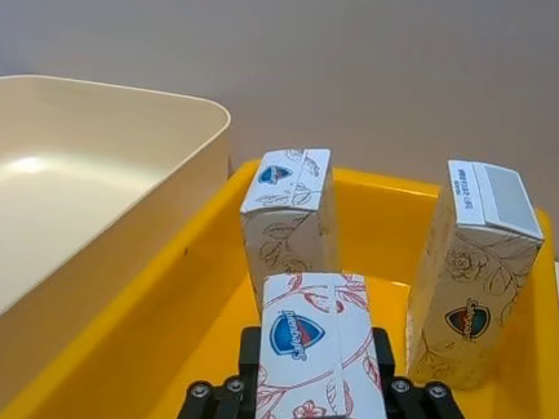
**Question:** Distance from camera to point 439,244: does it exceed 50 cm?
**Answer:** no

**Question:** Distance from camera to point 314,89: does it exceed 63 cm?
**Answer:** no

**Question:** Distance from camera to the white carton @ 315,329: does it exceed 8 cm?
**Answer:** yes

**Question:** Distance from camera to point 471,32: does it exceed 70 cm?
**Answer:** no

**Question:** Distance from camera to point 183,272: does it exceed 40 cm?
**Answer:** no

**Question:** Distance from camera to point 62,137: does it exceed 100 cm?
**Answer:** no

